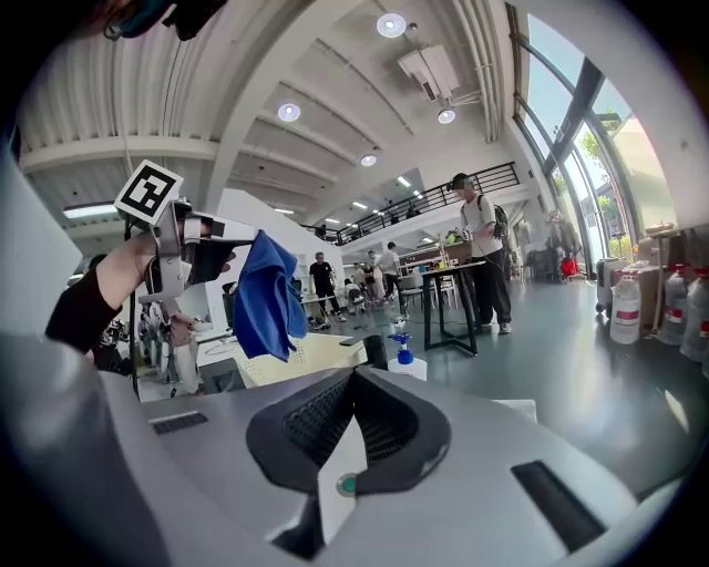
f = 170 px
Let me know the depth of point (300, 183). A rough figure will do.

684 cm

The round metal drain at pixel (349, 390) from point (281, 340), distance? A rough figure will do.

I can't spot any round metal drain.

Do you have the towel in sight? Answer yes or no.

Yes

